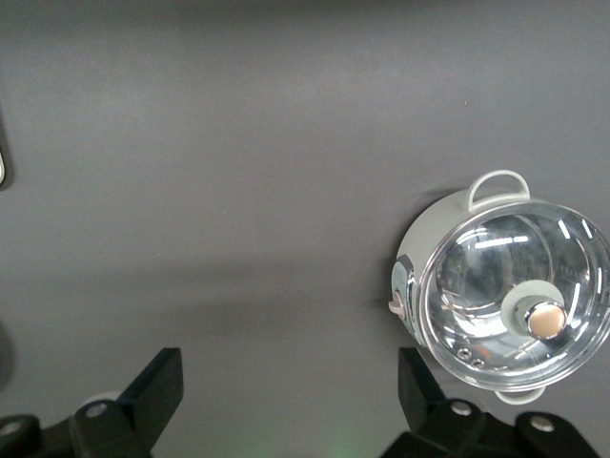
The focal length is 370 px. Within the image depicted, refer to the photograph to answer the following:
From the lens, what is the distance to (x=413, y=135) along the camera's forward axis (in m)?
0.529

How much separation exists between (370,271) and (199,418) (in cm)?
39.2

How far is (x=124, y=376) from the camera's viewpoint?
620 millimetres

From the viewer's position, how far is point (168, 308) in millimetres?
593

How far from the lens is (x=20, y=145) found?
54.0 centimetres

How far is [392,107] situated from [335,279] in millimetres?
268

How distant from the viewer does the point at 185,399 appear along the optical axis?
62.8cm

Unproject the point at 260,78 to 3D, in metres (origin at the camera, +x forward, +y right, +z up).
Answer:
(0.516, -0.066, 0.213)

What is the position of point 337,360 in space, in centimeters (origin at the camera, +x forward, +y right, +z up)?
(60.9, 5.0, -21.4)

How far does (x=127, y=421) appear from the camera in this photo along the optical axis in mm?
111

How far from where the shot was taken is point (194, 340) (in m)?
0.604

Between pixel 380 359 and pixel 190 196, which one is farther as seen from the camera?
pixel 380 359

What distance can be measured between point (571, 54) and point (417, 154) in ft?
0.799

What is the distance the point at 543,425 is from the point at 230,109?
0.515 metres

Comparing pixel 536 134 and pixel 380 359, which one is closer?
pixel 536 134

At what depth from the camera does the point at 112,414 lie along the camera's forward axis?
0.352 feet

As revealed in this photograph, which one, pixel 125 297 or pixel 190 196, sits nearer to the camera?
pixel 190 196
